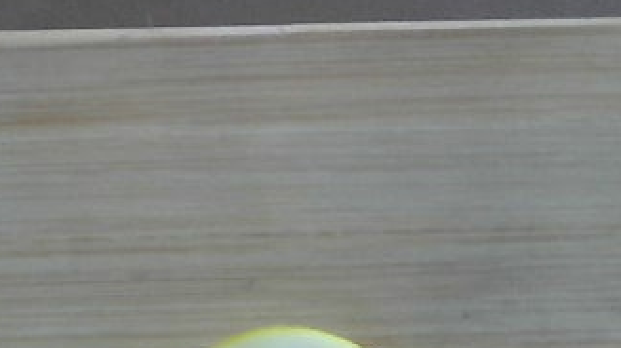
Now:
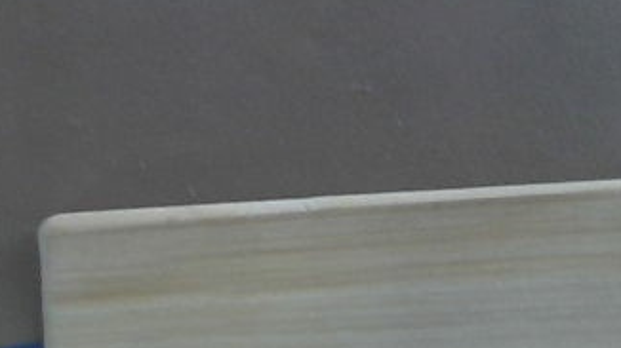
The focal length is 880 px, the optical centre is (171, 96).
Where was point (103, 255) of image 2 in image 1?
[43, 75]
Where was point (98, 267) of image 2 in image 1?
[36, 88]
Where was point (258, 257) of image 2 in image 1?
[222, 84]
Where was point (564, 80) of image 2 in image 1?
out of view
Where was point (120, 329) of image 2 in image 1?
[59, 160]
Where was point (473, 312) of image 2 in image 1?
[463, 155]
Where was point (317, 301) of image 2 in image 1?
[287, 136]
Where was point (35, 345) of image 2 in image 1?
out of view
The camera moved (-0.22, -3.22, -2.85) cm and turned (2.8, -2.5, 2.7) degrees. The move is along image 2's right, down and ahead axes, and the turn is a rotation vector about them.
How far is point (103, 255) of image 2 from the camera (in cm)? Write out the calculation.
In image 1: (43, 75)
Lens distortion: small
With the camera's turn undone = (43, 75) rotated by (-2.8, 2.5, -2.7) degrees = (82, 123)
Disparity in y = 123 - 255 = -132 px
Pixels from centre = 123 - 96 = 27 px
Depth = (focal length * move down - pixels from centre * move ahead) / disparity = (880 * (-3.22) - 27 * (-2.85)) / (-132) = (-2833.6 - (-76.95)) / (-132) = -2756.65 / (-132) = 20.9 cm
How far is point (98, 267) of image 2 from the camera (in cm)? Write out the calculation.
In image 1: (36, 88)
Lens distortion: small
With the camera's turn undone = (36, 88) rotated by (-2.8, 2.5, -2.7) degrees = (76, 136)
Disparity in y = 136 - 267 = -131 px
Pixels from centre = 136 - 96 = 40 px
Depth = (focal length * move down - pixels from centre * move ahead) / disparity = (880 * (-3.22) - 40 * (-2.85)) / (-131) = (-2833.6 - (-114)) / (-131) = -2719.6 / (-131) = 20.8 cm
